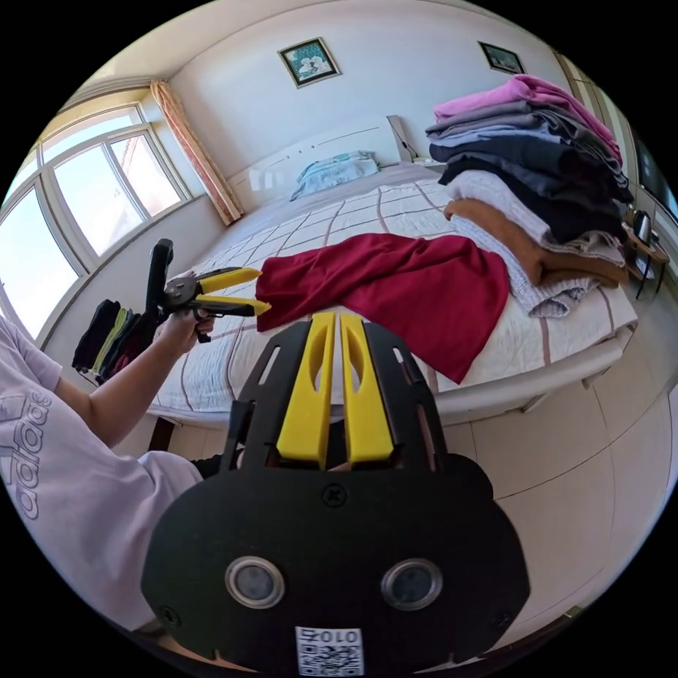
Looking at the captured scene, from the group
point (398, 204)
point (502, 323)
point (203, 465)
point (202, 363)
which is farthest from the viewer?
point (398, 204)

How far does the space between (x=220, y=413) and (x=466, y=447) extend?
35.71 inches

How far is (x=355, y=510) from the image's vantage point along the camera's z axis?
0.041 meters

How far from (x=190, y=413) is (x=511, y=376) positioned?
2.554 feet

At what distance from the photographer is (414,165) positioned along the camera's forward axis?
1.300m

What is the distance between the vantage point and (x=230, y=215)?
1.921m

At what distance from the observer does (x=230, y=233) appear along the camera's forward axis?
5.410 feet

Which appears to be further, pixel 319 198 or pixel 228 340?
pixel 319 198

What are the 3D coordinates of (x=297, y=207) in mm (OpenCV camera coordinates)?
(-300, -945, 1291)

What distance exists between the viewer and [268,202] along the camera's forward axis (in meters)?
2.016

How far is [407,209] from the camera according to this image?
0.627m

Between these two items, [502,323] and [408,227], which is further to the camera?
[408,227]

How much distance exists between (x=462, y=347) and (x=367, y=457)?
0.275 m

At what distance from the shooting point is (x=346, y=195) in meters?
1.078

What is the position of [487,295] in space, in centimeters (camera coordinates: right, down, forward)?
(23.7, -7.0, 27.4)

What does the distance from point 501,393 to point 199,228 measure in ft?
8.236

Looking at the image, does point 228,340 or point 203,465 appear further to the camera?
point 228,340

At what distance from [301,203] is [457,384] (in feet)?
5.334

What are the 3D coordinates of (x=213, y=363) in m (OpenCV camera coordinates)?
(-0.300, 0.058, 0.435)

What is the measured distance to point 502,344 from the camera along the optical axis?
0.252m

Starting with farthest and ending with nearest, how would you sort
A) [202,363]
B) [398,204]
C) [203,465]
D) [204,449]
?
[204,449] > [398,204] > [202,363] > [203,465]

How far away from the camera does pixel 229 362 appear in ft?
1.373

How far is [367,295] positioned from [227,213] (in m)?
2.433
